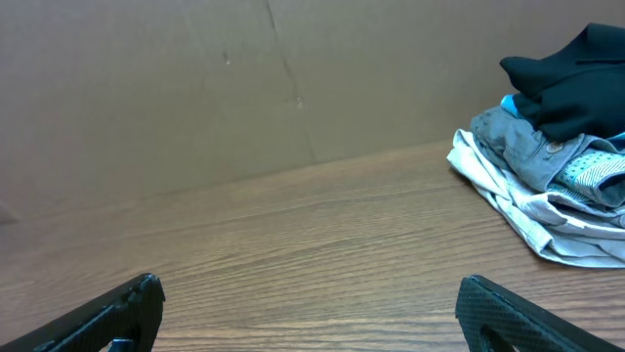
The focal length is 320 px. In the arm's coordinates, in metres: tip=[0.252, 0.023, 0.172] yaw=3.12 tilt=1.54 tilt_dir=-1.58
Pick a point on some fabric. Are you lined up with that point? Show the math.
Fabric: at (569, 83)
Spot straight below the gripper: below the picture
Gap right in the picture: about 0.279 m
Gap up in the picture: about 0.287 m
Picture right, in the arm's axes = (cos(yaw), sin(yaw)) = (cos(3.12), sin(3.12)) = (-1.000, 0.022)
Picture up, in the arm's axes = (-sin(yaw), cos(yaw)) = (-0.022, -1.000)
Move = gap right * picture right + gap up * picture up = 0.279 * (-1.000, 0.022) + 0.287 * (-0.022, -1.000) = (-0.285, -0.281) m
Goal = tip + move = (0.252, 0.023) + (-0.285, -0.281) = (-0.033, -0.258) m
Distance to move = sqrt((-0.285)^2 + (-0.281)^2) = 0.400 m
Lined up (within 0.02 m)? 0.400 >= 0.02, so no
